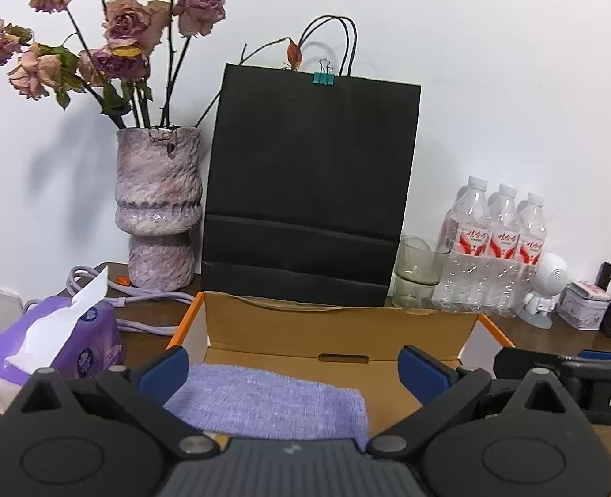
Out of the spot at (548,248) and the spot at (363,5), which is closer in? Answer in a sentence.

Of the spot at (548,248) and the spot at (363,5), the one in front from the camera's view is the spot at (363,5).

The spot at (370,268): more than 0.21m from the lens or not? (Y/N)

Y

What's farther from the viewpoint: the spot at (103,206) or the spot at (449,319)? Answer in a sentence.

For the spot at (103,206) versus the spot at (449,319), the deeper object is the spot at (103,206).

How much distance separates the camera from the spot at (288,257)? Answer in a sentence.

The z-distance from the camera to the spot at (288,257) is 0.436m.

